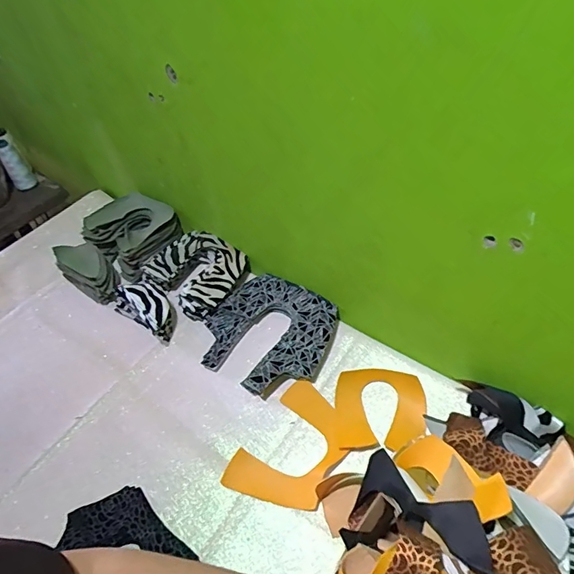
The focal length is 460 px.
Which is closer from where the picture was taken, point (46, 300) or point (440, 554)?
point (440, 554)

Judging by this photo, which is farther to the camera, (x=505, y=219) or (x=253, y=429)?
(x=253, y=429)

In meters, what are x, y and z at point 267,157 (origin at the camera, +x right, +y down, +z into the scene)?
(-0.029, -0.185, 0.655)

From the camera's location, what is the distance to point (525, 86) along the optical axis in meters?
0.362

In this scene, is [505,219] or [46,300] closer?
[505,219]

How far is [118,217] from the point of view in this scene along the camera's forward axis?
2.900 ft

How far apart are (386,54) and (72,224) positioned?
798 millimetres

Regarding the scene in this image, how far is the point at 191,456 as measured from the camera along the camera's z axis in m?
0.613

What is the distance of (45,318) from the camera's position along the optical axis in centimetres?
81.7

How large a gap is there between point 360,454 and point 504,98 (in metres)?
0.441

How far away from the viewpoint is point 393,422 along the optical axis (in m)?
0.616

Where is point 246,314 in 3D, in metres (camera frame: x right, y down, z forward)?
(-0.065, 0.046, 0.742)

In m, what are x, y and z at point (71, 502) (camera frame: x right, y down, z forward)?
(-0.280, 0.280, 0.590)

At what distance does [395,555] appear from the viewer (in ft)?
1.334

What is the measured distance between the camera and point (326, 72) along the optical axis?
0.495 m

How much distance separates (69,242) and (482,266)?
0.722m

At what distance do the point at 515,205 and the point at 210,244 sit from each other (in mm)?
531

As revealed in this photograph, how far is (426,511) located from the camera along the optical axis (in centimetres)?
43.4

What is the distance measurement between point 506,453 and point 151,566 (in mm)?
415

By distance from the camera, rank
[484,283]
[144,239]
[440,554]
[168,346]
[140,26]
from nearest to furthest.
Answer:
[440,554]
[484,283]
[140,26]
[168,346]
[144,239]

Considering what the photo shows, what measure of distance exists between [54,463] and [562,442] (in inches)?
25.40

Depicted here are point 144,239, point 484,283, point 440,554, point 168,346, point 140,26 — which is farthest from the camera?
point 144,239

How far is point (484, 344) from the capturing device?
0.576 meters
